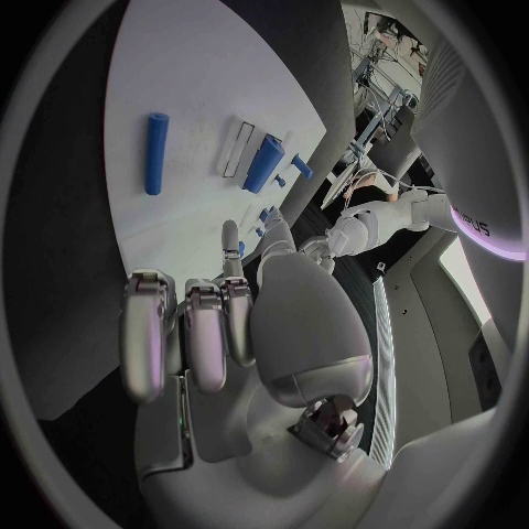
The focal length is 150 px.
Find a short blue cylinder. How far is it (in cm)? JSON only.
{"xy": [270, 153], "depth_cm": 15.2}
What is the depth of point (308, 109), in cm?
18.4
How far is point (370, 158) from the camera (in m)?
1.003
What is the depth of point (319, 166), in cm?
45.1
